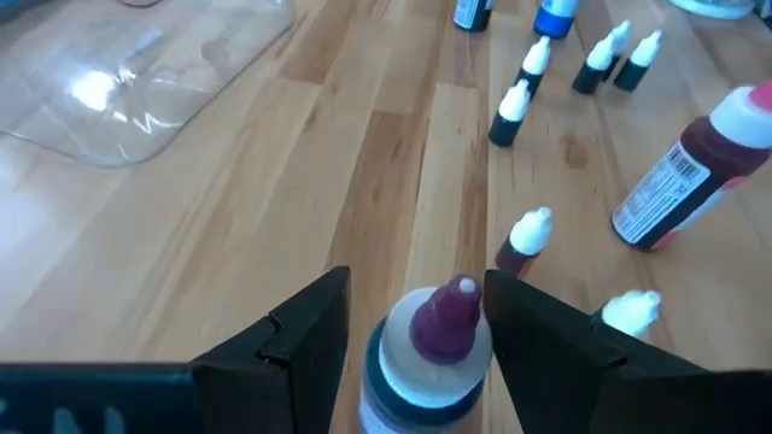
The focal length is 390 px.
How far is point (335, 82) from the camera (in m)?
0.313
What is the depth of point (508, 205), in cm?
25.0
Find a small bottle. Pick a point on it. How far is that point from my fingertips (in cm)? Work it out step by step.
Where the fingertips would meet: at (424, 288), depth ≈ 11.0 cm
Small bottle: at (526, 241), depth ≈ 19.4 cm
Forward = object depth - fingertip depth = 19.4 - 11.0 = 8.4 cm
Right of the fingertips ≈ 5.9 cm
Down from the fingertips ≈ -0.8 cm
Straight-line distance = sqrt(forward^2 + right^2 + down^2) = sqrt(8.4^2 + 5.9^2 + (-0.8)^2) = 10.3 cm
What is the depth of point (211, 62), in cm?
31.5
